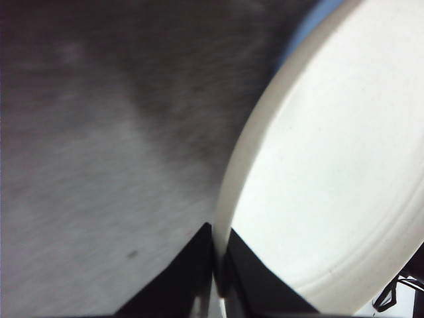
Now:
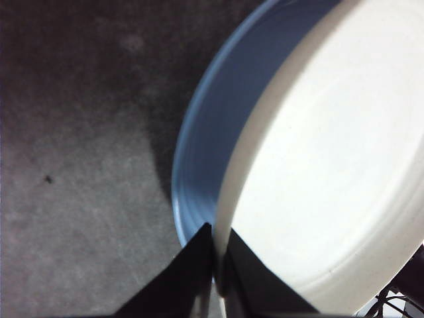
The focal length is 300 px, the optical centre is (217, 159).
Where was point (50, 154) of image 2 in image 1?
[198, 72]
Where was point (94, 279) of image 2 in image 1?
[202, 177]
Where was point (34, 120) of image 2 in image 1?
[195, 48]
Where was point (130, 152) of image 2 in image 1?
[237, 83]
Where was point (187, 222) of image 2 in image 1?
hidden
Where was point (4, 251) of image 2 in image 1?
[162, 135]
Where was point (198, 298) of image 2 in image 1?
on the gripper
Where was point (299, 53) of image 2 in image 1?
moved
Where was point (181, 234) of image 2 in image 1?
hidden
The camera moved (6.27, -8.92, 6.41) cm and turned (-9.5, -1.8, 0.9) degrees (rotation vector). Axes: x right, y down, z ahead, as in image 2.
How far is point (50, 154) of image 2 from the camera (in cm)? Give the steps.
In image 1: (198, 72)
Lens distortion: small
Corrected for the turn = (198, 72) rotated by (9.5, 1.8, -0.9) degrees = (205, 15)
Parallax in x = 205 - 50 = 155 px
Pixels from centre = 205 - 217 = -12 px
Depth = (focal length · move right - pixels from centre · move ahead) / parallax = (300 · 6.27 - (-12) · 6.41) / 155 = (1881 - (-76.92)) / 155 = 1957.92 / 155 = 12.6 cm
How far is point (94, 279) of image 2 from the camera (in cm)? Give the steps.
In image 1: (202, 177)
Lens distortion: small
Corrected for the turn = (202, 177) rotated by (9.5, 1.8, -0.9) degrees = (211, 127)
Parallax in y = 127 - 279 = -152 px
Pixels from centre = 127 - 159 = -32 px
Depth = (focal length · move down - pixels from centre · move ahead) / parallax = (300 · (-8.92) - (-32) · 6.41) / (-152) = (-2676 - (-205.12)) / (-152) = -2470.88 / (-152) = 16.3 cm
